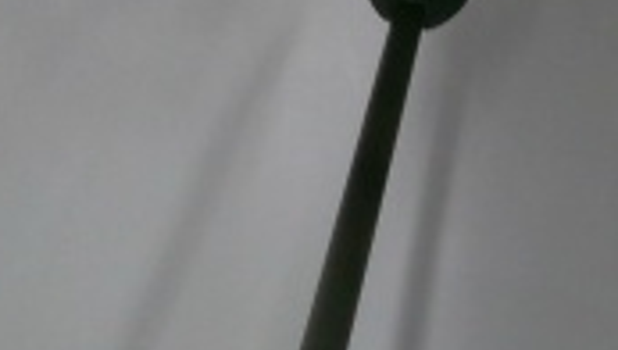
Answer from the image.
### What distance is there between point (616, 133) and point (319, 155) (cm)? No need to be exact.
9

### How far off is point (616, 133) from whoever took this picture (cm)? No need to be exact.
25

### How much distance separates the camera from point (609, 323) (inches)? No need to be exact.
9

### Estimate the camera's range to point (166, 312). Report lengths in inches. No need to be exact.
8

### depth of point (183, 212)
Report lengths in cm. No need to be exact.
23

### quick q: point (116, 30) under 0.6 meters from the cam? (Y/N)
Y

